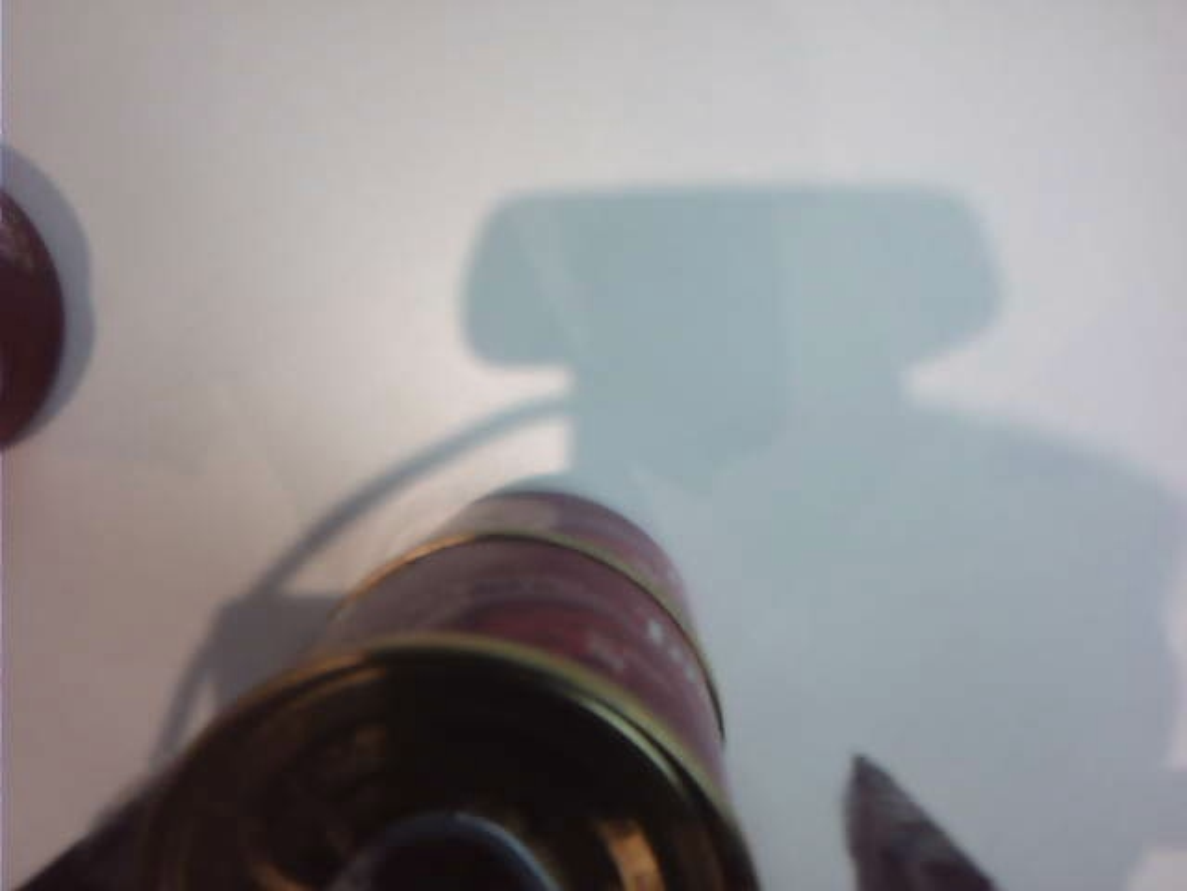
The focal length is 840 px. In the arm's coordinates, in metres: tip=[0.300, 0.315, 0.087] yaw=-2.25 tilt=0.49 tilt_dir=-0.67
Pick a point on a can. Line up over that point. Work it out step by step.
Can: pixel (496, 719)
Where the gripper would land: (525, 771)
Error right in the picture ~ -0.001 m
Error up in the picture ~ 0.015 m
Picture right, in the arm's axes = (cos(yaw), sin(yaw)) = (cos(-2.25), sin(-2.25)) = (-0.628, -0.778)
Picture up, in the arm's axes = (-sin(yaw), cos(yaw)) = (0.778, -0.628)
Move = error right * picture right + error up * picture up = -0.001 * (-0.628, -0.778) + 0.015 * (0.778, -0.628) = (0.012, -0.009) m
New position = tip + move = (0.300, 0.315) + (0.012, -0.009) = (0.312, 0.306) m
Length of the move = sqrt(0.012**2 + (-0.009)**2) = 0.015 m
Lined up to begin with (within 0.02 m)? 0.015 < 0.02, so yes
